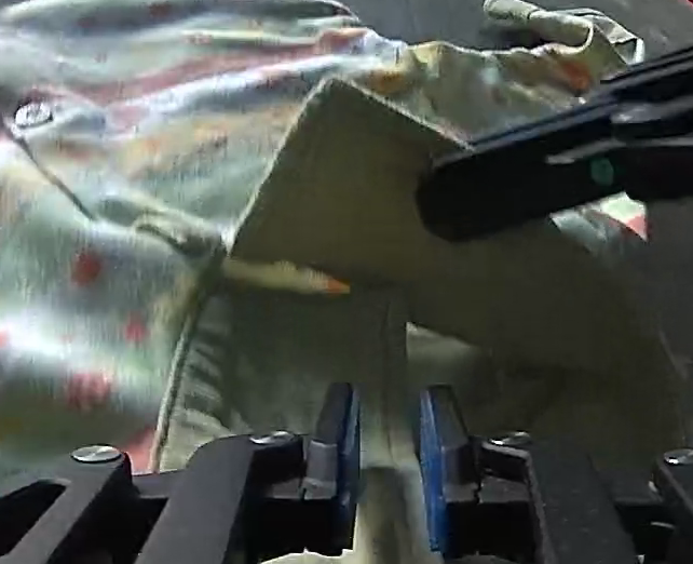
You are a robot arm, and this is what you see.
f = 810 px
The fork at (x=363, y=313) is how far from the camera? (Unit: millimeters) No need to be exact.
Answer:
Not found.
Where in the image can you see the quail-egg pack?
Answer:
Not in the image.
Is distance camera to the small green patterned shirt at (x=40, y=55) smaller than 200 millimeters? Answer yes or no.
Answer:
No.
